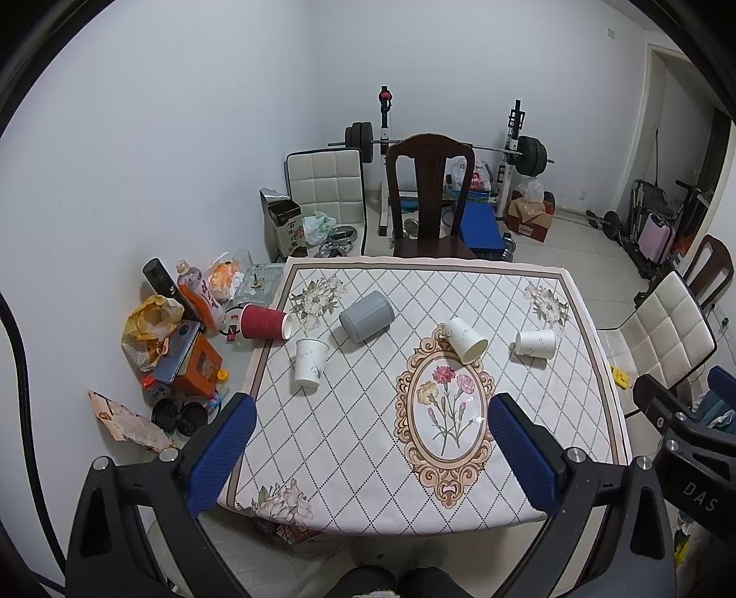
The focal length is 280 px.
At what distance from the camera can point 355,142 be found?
1700 mm

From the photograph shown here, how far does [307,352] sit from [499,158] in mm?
2367

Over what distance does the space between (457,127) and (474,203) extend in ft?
2.250

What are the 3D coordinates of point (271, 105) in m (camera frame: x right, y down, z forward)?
(-0.466, -0.983, 1.016)

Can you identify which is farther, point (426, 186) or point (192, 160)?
point (426, 186)

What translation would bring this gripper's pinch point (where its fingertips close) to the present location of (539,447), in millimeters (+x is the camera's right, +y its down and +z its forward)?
(58, 12, -55)

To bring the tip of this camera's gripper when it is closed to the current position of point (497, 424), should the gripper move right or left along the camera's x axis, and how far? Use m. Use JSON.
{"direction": "right", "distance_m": 0.055}

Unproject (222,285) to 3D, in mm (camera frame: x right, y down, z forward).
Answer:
(-432, -78, 748)

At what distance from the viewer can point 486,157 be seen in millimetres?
2029

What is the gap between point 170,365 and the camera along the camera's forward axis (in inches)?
19.00

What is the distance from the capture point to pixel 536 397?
1.733 ft

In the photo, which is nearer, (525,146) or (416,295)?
(416,295)

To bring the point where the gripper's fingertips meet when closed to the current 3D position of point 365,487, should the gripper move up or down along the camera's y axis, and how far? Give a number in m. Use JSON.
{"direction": "down", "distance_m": 0.286}

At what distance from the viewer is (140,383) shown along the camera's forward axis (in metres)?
0.511

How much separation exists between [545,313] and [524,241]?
5.492ft

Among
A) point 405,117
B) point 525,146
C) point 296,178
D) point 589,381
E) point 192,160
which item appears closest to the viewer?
point 589,381

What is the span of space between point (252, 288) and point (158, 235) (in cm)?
32.2

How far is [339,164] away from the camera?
129.8 cm

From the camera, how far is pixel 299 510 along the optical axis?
41.7 centimetres

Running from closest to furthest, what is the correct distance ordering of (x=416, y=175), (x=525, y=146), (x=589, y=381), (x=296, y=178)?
(x=589, y=381) < (x=416, y=175) < (x=296, y=178) < (x=525, y=146)

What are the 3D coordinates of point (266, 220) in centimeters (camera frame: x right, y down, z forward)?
(-47.4, -42.2, 118.9)

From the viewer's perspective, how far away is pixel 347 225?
1485 mm

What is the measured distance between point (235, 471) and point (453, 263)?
0.780m

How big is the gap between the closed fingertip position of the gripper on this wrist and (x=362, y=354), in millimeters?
504

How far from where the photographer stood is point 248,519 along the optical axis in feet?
1.947

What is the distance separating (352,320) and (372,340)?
84 mm

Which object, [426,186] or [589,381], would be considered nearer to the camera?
[589,381]
